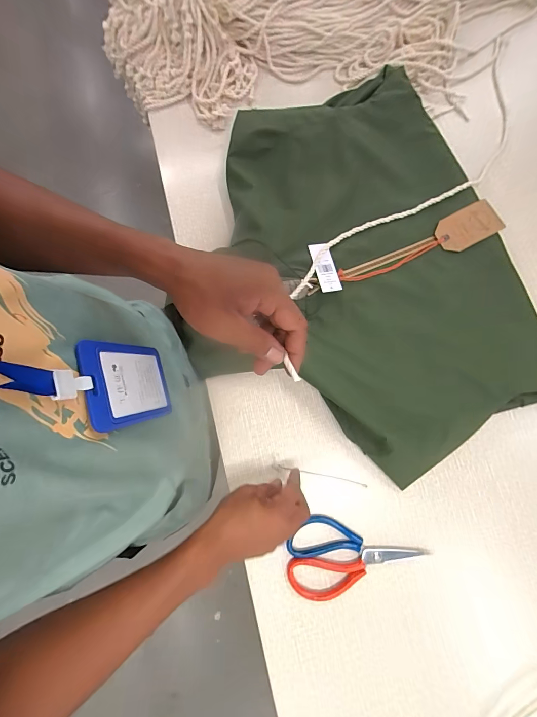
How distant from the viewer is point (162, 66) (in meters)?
0.580

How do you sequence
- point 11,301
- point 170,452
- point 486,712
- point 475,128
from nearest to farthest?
1. point 11,301
2. point 170,452
3. point 486,712
4. point 475,128

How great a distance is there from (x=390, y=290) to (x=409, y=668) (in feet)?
1.707

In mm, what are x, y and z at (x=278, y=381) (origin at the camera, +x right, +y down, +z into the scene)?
(16, 35, 500)

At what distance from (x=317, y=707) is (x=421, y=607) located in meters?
0.182

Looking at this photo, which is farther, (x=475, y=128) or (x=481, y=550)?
(x=475, y=128)

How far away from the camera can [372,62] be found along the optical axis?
2.018ft

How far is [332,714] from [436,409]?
1.357 feet

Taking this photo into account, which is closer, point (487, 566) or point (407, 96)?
point (487, 566)

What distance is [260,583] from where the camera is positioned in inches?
17.51

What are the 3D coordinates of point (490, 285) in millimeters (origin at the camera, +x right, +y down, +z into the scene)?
(339, -112, 498)

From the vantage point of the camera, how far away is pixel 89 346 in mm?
242

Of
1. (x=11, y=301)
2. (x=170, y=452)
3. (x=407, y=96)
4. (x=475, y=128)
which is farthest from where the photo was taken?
(x=475, y=128)

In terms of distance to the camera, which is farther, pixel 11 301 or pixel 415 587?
pixel 415 587

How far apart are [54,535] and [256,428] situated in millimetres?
302

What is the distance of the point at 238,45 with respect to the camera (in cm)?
60.3

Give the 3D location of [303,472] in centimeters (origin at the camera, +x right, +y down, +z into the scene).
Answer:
(5.1, 16.6, 47.7)

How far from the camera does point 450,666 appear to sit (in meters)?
0.429

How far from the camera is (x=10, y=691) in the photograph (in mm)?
243

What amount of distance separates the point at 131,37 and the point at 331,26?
363mm

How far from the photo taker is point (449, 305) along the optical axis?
0.494 m

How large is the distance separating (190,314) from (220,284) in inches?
1.39

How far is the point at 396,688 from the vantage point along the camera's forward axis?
0.427 metres
